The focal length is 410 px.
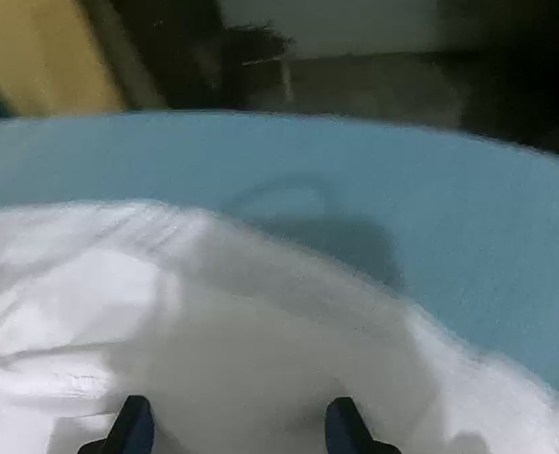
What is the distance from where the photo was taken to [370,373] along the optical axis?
0.132 meters

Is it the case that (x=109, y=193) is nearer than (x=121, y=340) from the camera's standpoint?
No

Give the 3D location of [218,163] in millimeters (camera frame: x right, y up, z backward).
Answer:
(-36, 39, -249)

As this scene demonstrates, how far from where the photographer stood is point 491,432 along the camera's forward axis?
0.112m

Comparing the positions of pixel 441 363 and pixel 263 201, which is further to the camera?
pixel 263 201

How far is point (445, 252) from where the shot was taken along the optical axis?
17.5 centimetres

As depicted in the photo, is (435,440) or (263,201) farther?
(263,201)

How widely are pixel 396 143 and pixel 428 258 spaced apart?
0.297ft

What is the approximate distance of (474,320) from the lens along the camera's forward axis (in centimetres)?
14.9

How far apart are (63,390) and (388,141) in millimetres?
216

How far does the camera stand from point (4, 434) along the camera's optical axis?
12.6 centimetres

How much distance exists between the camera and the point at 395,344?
13.7 cm

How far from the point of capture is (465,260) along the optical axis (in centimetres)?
17.0

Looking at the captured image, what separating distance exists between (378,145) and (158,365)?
0.568 ft

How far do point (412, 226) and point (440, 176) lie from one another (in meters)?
0.043

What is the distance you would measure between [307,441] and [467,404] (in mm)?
56

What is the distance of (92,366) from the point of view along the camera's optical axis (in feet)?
0.468

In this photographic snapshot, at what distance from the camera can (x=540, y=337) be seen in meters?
0.139

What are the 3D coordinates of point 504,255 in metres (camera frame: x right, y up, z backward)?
(0.103, -0.009, -0.170)

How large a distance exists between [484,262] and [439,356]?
0.058 m

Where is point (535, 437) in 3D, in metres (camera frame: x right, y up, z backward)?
(0.090, -0.065, -0.107)
